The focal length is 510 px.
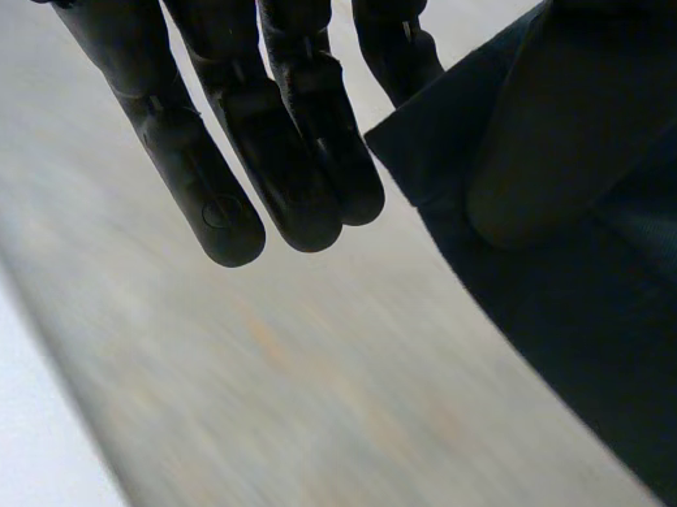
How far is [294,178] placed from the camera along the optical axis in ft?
0.42

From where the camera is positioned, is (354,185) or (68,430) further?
(68,430)

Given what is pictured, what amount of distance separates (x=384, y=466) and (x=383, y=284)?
191mm

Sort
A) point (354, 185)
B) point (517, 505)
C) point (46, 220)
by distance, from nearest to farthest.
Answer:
point (354, 185)
point (517, 505)
point (46, 220)

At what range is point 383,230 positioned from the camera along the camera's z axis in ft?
1.88

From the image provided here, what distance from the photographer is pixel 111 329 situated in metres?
0.61

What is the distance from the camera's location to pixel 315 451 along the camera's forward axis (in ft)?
1.78

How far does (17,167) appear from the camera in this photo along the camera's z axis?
2.170ft

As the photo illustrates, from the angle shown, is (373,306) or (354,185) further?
(373,306)

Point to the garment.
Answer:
[630, 265]

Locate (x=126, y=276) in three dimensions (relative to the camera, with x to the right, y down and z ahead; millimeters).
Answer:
(-248, 27, 615)

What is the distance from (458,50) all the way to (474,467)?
455 mm

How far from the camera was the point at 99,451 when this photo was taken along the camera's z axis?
1.918ft

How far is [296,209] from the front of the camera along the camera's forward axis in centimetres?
12.7

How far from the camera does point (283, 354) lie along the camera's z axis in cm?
56.9

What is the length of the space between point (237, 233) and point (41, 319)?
0.60m

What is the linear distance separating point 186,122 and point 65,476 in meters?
0.56

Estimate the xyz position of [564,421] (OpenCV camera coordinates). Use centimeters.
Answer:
(23.1, 17.2, 50.5)
